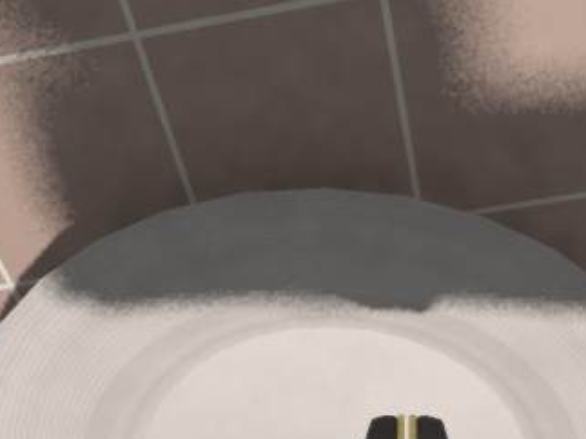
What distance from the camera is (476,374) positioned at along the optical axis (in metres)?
0.167

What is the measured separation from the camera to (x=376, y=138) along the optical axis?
0.490 ft

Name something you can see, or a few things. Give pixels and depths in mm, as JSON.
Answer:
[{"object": "plate", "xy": [254, 407], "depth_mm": 180}]

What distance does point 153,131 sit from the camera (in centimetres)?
15.5

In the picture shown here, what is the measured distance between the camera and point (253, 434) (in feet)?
0.603

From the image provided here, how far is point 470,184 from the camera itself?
151 mm

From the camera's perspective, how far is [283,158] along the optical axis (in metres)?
0.154

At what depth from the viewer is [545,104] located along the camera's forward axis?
142 millimetres

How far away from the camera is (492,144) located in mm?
147
